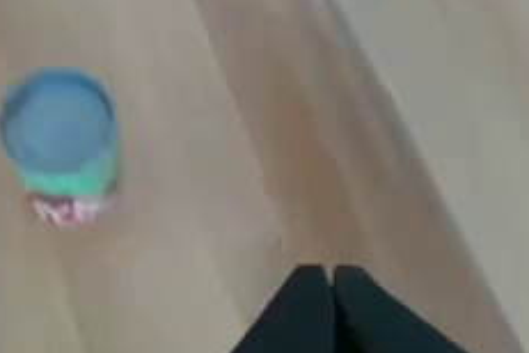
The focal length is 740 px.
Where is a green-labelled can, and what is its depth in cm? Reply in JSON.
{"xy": [58, 118], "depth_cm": 40.2}
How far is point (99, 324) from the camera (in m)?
0.438
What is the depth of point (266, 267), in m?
0.464
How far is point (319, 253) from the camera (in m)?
0.472
